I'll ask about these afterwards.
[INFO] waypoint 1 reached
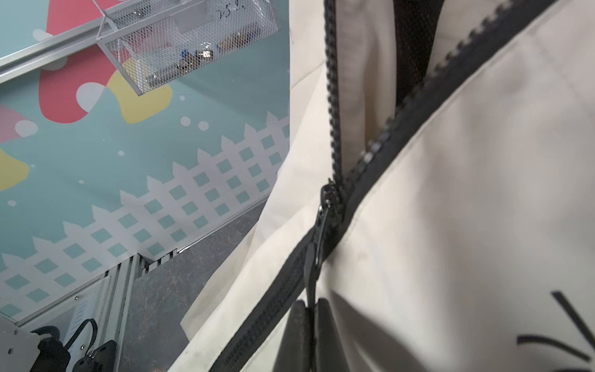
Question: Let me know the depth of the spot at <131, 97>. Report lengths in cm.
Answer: 53.3

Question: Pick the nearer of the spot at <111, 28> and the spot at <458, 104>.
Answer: spot at <458, 104>

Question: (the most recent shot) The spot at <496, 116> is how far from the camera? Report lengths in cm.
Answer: 6.4

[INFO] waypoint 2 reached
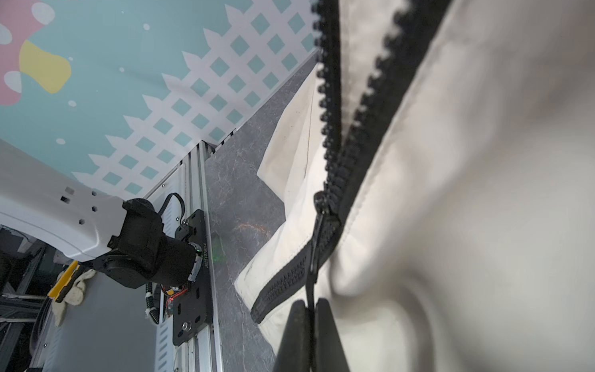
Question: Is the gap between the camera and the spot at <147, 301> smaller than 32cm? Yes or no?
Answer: no

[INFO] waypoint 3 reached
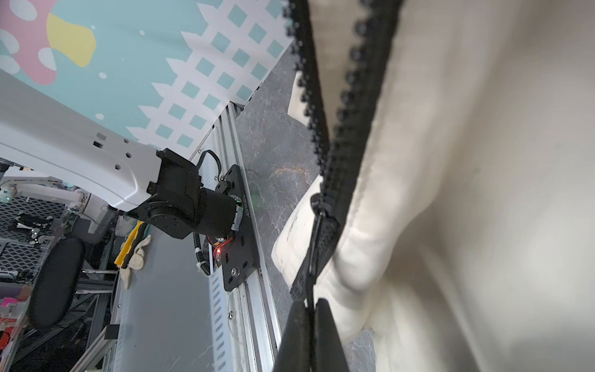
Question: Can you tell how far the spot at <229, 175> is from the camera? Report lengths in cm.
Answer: 49.5

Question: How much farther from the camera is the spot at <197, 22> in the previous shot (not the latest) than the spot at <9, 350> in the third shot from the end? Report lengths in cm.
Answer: 18.6

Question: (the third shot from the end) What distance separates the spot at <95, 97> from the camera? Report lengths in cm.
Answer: 51.2

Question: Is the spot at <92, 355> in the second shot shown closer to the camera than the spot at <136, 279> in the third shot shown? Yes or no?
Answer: yes

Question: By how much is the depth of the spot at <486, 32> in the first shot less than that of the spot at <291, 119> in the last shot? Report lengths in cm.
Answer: 36.5

